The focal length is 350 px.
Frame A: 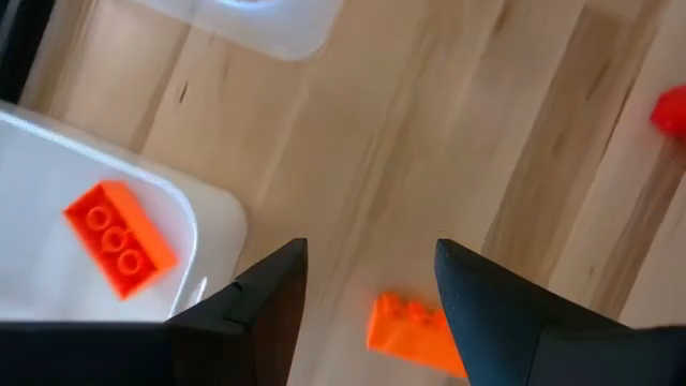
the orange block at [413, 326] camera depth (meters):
0.18
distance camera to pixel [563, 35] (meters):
0.20
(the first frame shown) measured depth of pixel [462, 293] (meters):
0.09
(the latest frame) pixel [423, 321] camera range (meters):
0.18
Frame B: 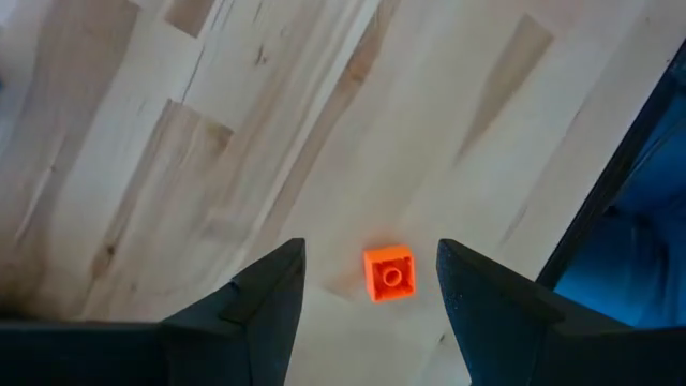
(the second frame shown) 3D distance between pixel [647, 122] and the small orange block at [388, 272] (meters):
0.25
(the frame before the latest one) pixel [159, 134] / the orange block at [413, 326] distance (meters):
0.19
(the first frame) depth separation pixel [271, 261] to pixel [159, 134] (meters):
0.14
